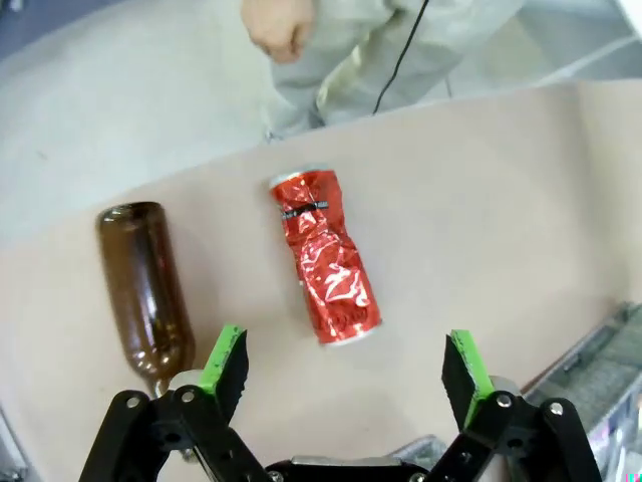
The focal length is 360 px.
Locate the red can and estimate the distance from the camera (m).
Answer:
(326, 256), 0.244 m

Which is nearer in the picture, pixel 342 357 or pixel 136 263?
pixel 136 263

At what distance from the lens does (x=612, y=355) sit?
11.83 inches

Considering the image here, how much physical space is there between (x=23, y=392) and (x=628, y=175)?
778 mm

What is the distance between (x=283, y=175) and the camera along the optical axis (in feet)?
0.954

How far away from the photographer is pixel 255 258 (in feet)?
0.930

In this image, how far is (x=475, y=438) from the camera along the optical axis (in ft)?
0.258

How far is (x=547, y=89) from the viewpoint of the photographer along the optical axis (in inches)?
14.03

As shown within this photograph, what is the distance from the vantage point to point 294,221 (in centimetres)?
24.9

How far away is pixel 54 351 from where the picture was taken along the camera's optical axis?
245mm

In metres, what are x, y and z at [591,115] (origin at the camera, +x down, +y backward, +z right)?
(-0.177, -0.375, 0.368)

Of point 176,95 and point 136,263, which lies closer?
point 136,263

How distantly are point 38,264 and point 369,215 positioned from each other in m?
0.292

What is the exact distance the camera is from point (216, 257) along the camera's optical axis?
0.277 meters

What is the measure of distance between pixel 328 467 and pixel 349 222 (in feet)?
0.768

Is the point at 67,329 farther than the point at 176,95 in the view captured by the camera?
No

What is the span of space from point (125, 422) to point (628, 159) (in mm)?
623

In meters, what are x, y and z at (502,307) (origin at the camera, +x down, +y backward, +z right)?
(0.061, -0.327, 0.179)
